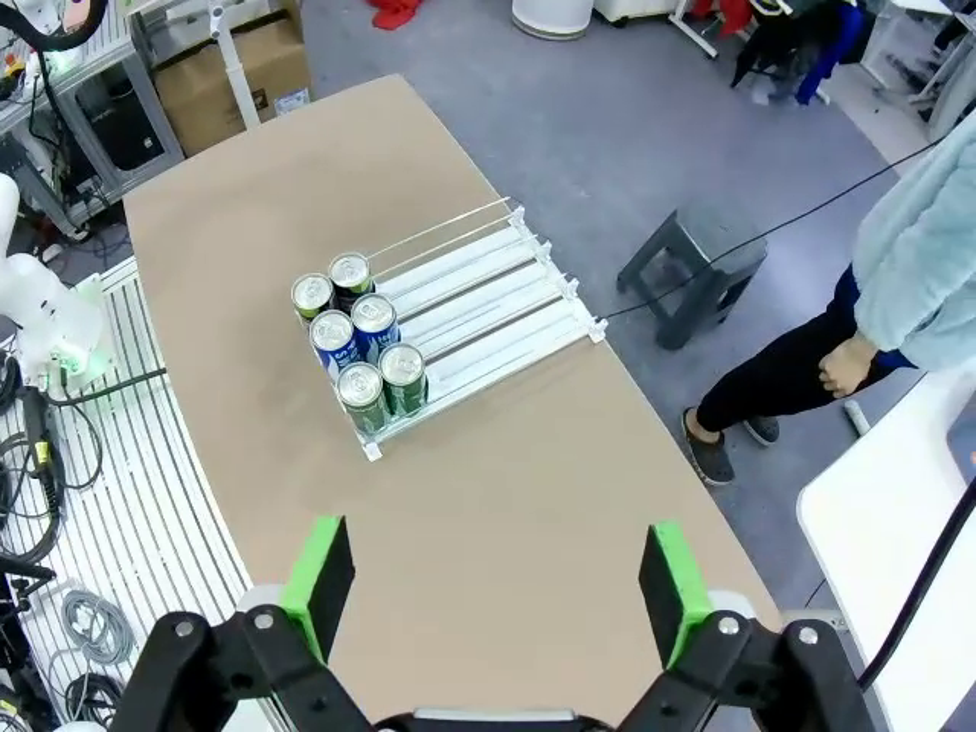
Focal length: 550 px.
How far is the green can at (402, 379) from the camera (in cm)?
61.7
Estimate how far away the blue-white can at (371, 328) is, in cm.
64.4
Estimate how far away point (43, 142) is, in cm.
158.1
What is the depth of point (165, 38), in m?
1.64
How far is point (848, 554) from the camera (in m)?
0.71
